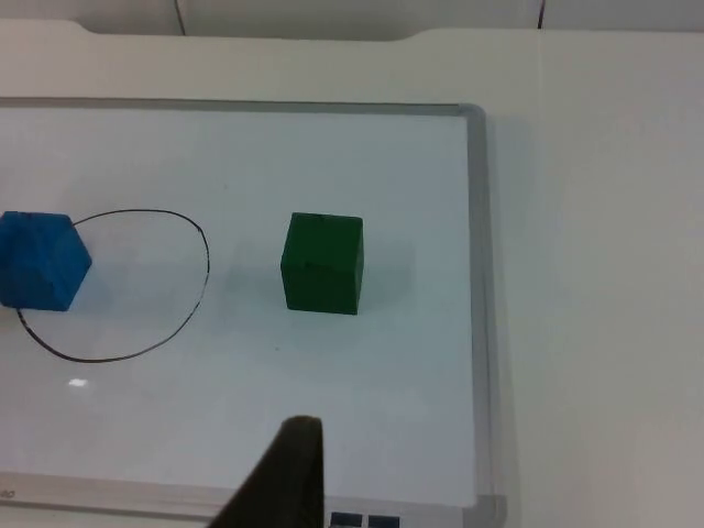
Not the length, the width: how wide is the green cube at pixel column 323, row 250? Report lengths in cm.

5.3 centimeters

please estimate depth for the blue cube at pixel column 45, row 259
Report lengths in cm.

44.9 centimeters

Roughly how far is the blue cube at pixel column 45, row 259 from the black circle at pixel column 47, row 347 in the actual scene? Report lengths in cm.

6.3 centimeters

